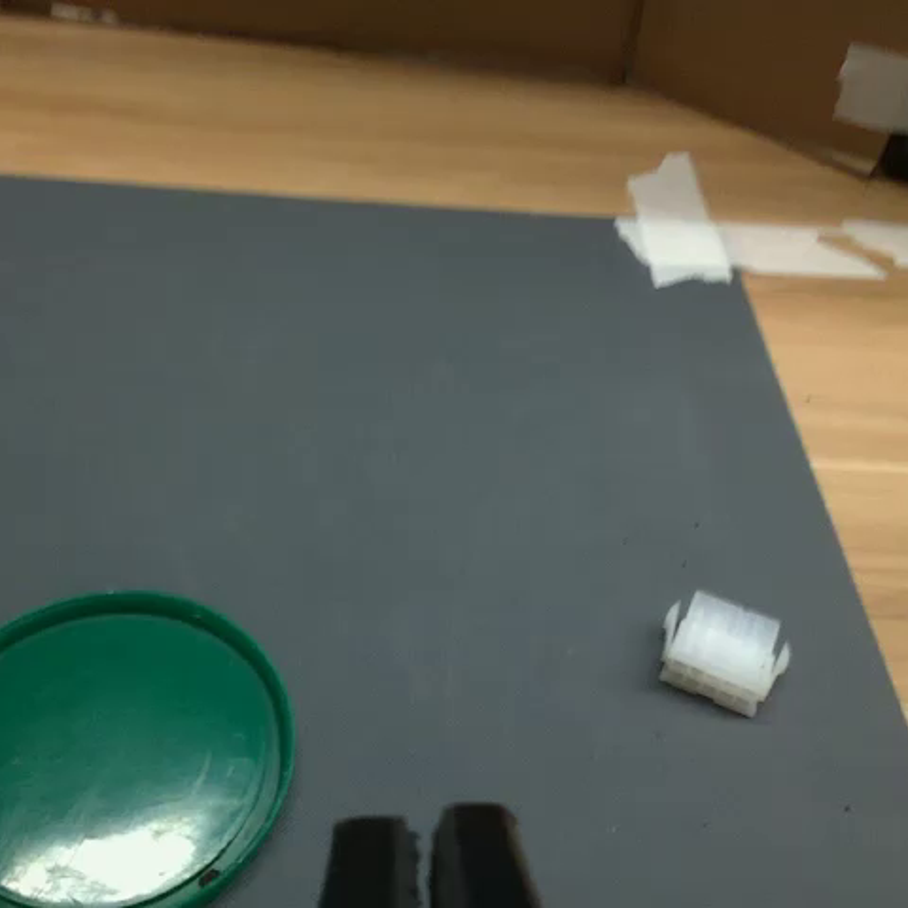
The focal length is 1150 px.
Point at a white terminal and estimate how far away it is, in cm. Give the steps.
Pixel: (721, 657)
Edges: (705, 695), (740, 605)
Span in the image = sqrt((740 - 705)^2 + (695 - 605)^2) = 97 px
True span: about 2.6 cm
Distance = focal length * true span / span in the image = 1150 * 2.6 / 97 = 30.8 cm
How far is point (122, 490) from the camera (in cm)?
33.6
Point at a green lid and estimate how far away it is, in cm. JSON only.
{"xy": [99, 757], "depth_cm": 26.9}
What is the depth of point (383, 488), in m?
0.344
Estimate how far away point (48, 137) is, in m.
0.480
